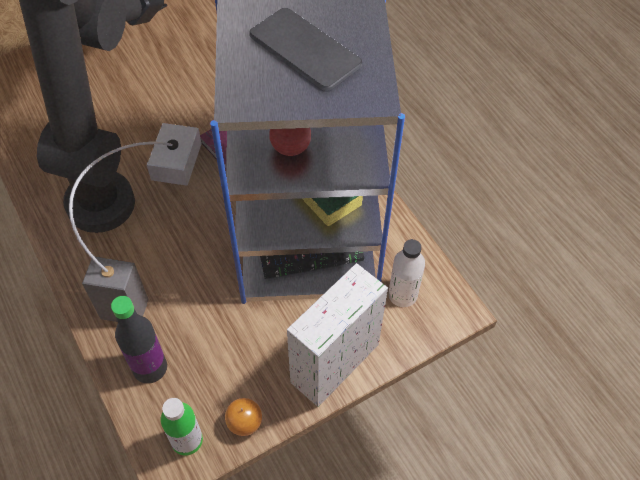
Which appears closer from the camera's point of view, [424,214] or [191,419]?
[191,419]

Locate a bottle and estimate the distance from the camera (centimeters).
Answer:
(181, 427), 116.2 centimeters

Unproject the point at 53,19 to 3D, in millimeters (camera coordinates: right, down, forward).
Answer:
(-394, -326, 1144)

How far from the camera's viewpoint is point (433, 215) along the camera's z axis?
2.54 metres

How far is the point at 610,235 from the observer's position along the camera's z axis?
2501 millimetres

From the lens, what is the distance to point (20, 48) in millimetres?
1751

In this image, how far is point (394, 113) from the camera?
3.297 feet

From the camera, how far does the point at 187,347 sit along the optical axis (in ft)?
4.46

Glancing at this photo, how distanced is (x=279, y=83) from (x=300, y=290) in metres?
0.48

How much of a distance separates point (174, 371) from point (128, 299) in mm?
234

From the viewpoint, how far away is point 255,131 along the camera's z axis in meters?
1.19

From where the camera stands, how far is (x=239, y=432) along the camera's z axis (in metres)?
1.24

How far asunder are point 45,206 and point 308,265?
53.9 cm

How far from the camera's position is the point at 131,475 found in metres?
2.08

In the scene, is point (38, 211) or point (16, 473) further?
point (16, 473)

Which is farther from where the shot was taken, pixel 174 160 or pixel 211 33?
pixel 211 33

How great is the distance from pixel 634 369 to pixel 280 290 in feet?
4.37

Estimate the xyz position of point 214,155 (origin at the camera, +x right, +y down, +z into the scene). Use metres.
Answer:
(-0.216, -0.173, 1.584)
